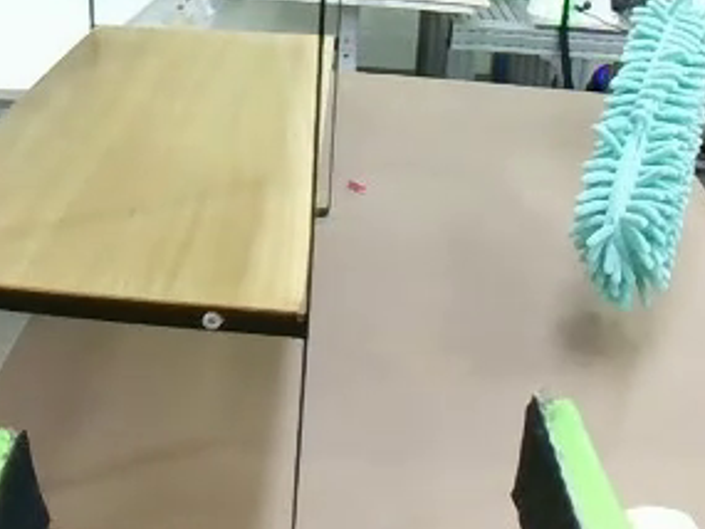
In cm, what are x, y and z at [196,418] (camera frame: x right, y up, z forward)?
(-9.4, -9.6, 53.7)

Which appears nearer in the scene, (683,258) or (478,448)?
(478,448)

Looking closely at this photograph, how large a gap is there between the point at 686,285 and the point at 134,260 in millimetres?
511

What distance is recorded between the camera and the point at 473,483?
0.505m

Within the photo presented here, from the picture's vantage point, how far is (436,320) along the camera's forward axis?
65.1 centimetres

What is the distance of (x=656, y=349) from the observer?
2.084ft

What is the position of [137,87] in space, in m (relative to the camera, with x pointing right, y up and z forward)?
(-0.141, 0.116, 0.567)

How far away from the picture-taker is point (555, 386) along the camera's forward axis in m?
0.591

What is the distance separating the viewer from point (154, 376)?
57.1 centimetres

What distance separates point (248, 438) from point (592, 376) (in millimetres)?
241

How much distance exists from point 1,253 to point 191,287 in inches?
3.57

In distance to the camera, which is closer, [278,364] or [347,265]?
[278,364]

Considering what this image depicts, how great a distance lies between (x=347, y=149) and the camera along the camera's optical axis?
35.73 inches

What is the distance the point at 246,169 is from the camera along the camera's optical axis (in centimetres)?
46.6

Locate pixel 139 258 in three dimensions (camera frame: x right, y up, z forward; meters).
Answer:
(-0.092, 0.002, 0.380)

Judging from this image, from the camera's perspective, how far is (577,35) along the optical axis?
1.970 metres

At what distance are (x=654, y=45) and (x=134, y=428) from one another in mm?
460

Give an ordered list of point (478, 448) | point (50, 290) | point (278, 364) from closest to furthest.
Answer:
1. point (50, 290)
2. point (478, 448)
3. point (278, 364)

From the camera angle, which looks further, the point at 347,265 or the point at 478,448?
the point at 347,265

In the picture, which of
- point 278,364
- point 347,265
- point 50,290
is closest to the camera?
point 50,290

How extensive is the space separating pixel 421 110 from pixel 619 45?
3.662 ft

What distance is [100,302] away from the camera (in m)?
0.354

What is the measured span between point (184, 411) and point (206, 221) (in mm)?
173
